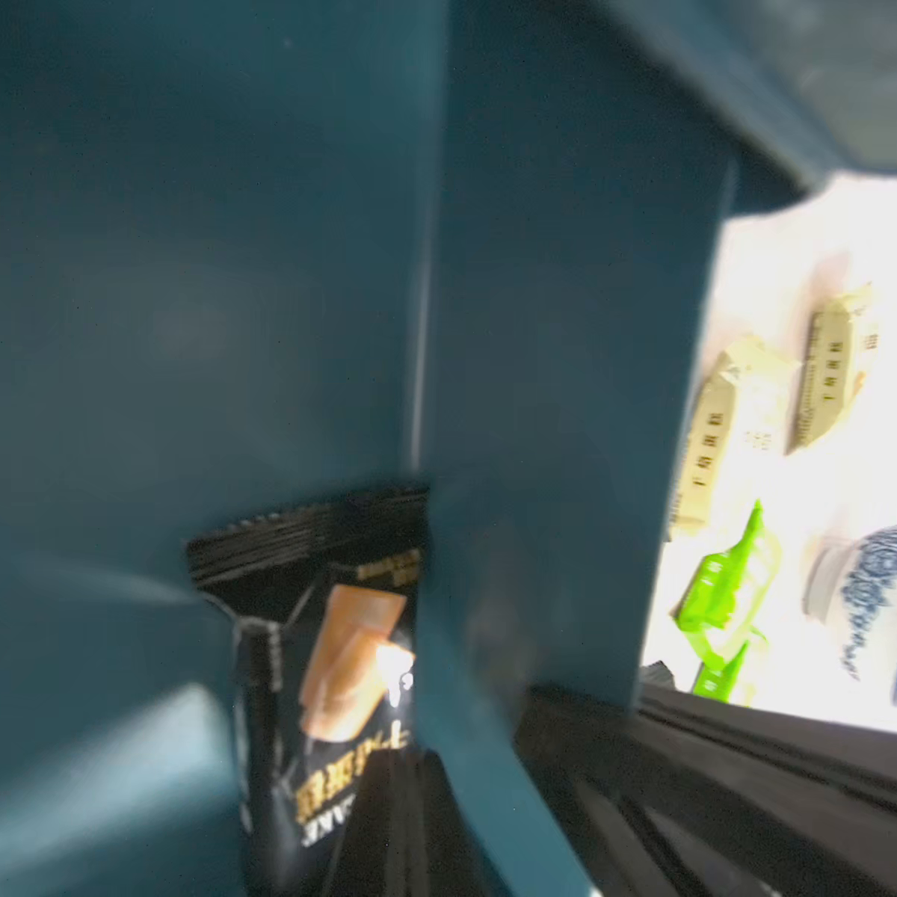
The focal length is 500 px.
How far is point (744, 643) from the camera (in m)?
0.252
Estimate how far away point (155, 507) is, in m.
0.088
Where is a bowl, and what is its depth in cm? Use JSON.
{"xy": [880, 584], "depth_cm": 29.8}
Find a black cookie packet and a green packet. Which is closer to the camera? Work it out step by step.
Black cookie packet: pixel (312, 574), depth ≈ 10.5 cm
Green packet: pixel (726, 593), depth ≈ 22.5 cm
Compare the depths: 10.5 < 22.5
Closer to the camera: black cookie packet
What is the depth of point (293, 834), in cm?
11.1
